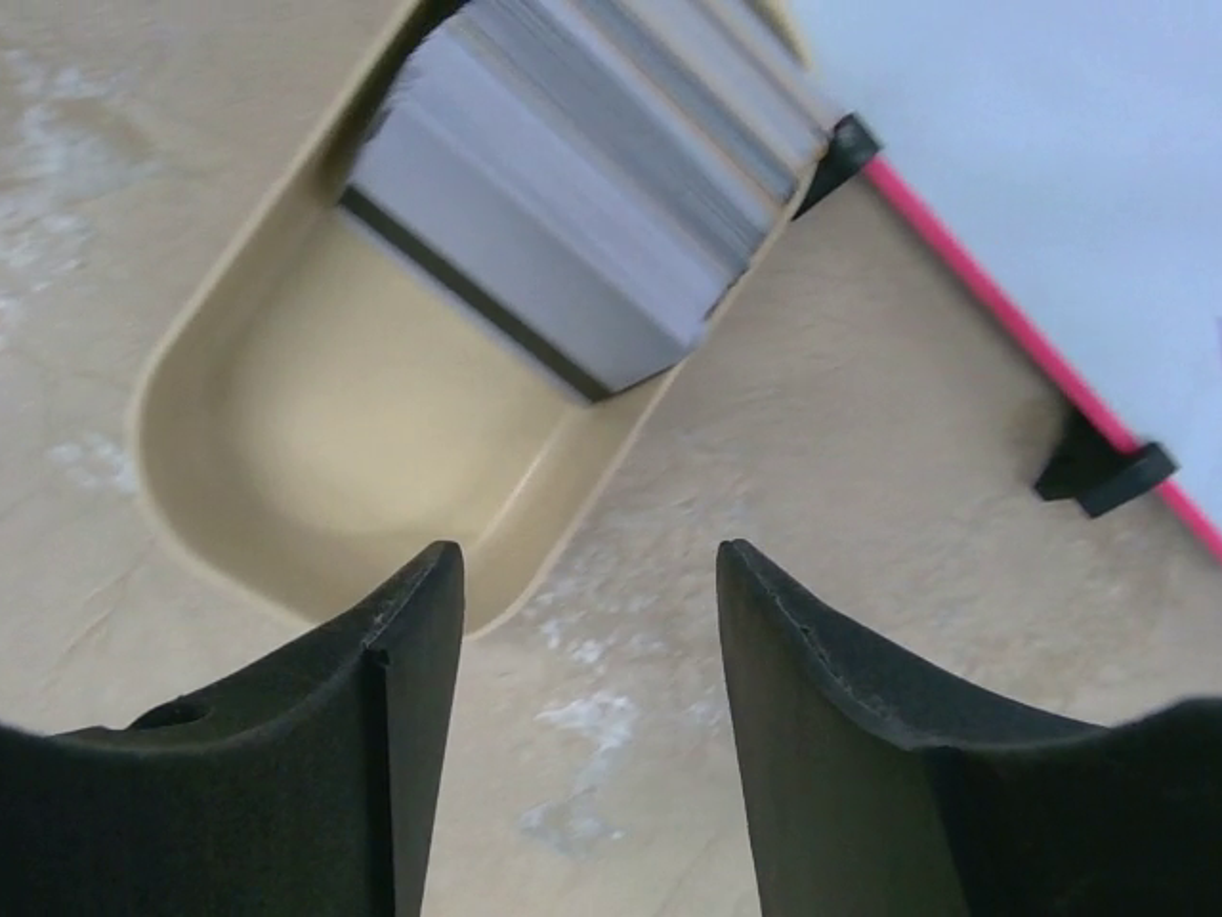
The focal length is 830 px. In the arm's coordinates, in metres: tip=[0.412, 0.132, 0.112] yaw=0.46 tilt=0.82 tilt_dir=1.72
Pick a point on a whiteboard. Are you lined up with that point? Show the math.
Whiteboard: at (1140, 142)
Spot straight below the gripper: (491, 488)
Gap right in the picture ≈ 0.165 m
Gap up in the picture ≈ 0.094 m
Picture right, in the arm's axes = (cos(yaw), sin(yaw)) = (cos(0.46), sin(0.46)) = (0.896, 0.444)
Picture up, in the arm's axes = (-sin(yaw), cos(yaw)) = (-0.444, 0.896)
Move = gap right × picture right + gap up × picture up = 0.165 × (0.896, 0.444) + 0.094 × (-0.444, 0.896) = (0.106, 0.157) m
New position = tip + move = (0.412, 0.132) + (0.106, 0.157) = (0.518, 0.289) m
Distance to move = √(0.106² + 0.157²) = 0.189 m
Lined up (within 0.02 m)? 0.189 ≥ 0.02, so no
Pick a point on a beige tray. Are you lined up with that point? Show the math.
Beige tray: at (348, 430)
Spot straight below the gripper: (491, 488)
Gap right in the picture ≈ -0.039 m
Gap up in the picture ≈ 0.017 m
Picture right, in the arm's axes = (cos(yaw), sin(yaw)) = (cos(0.46), sin(0.46)) = (0.896, 0.444)
Picture up, in the arm's axes = (-sin(yaw), cos(yaw)) = (-0.444, 0.896)
Move = gap right × picture right + gap up × picture up = -0.039 × (0.896, 0.444) + 0.017 × (-0.444, 0.896) = (-0.042, -0.002) m
New position = tip + move = (0.412, 0.132) + (-0.042, -0.002) = (0.370, 0.130) m
Distance to move = √((-0.042)² + (-0.002)²) = 0.042 m
Lined up (within 0.02 m)? 0.042 ≥ 0.02, so no
